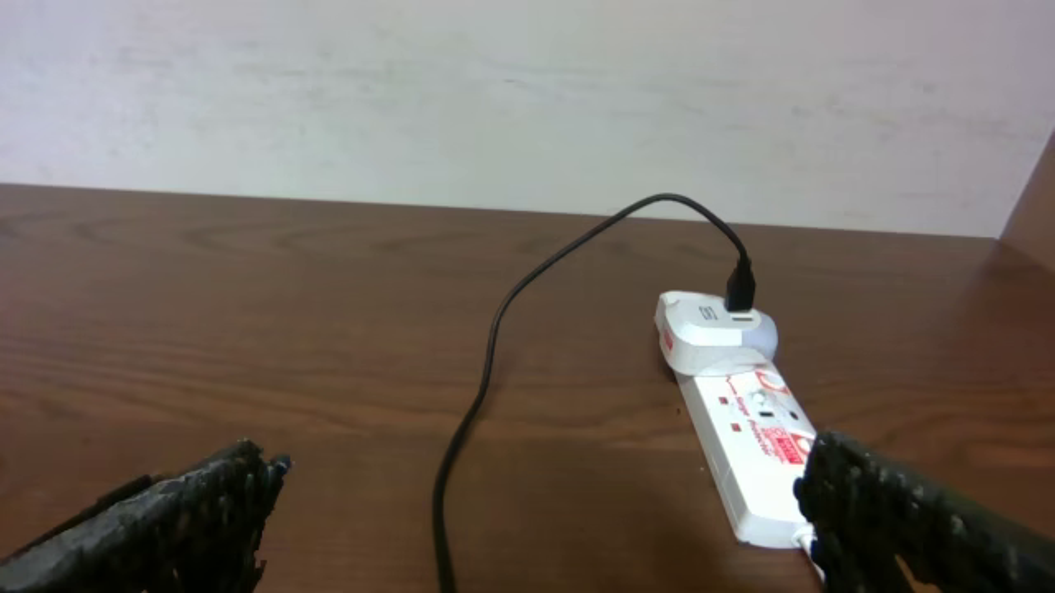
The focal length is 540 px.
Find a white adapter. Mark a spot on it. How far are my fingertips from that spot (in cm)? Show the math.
Where the fingertips would meet: pixel (521, 490), depth ≈ 9.5 cm
White adapter: pixel (755, 434), depth ≈ 30.3 cm
Forward = object depth - fingertip depth = 30.3 - 9.5 = 20.8 cm
Right of the fingertips ≈ 13.3 cm
Down from the fingertips ≈ 4.5 cm
Distance = √(forward² + right² + down²) = √(20.8² + 13.3² + 4.5²) = 25.1 cm
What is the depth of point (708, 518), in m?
0.285
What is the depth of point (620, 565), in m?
0.261
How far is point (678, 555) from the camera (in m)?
0.266
